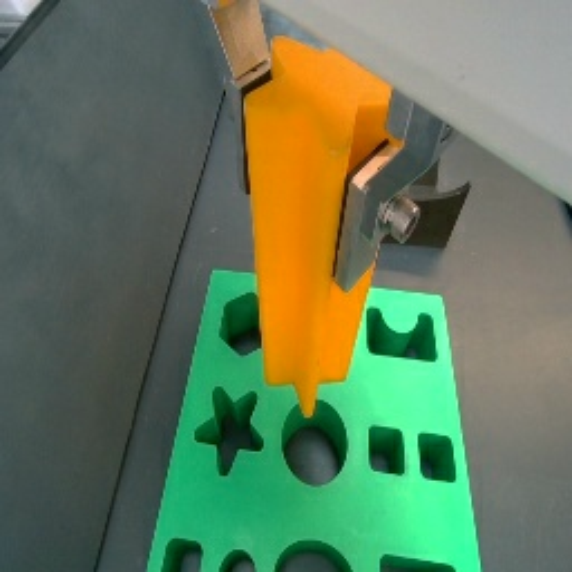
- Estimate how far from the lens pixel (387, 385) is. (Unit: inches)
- 11.8 in
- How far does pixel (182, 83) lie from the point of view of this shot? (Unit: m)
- 0.505 m
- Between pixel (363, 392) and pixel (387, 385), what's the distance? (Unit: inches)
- 0.9 in
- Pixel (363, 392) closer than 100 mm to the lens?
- No
